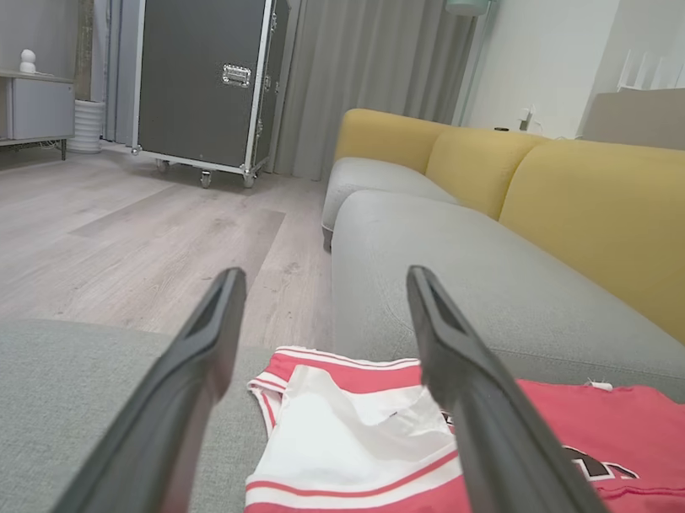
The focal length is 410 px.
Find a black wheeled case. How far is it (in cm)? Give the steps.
Pixel: (201, 51)
Edge pixels: (139, 61), (270, 71)
Span in the image = √((270 − 139)² + (71 − 61)²) = 131 px
Physical span ≈ 74.2 cm
Depth = focal length × physical span / span in the image = 410 × 74.2 / 131 = 232.2 cm
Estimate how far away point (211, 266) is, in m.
1.46
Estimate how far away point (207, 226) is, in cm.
187.6
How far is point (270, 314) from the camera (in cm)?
122.3
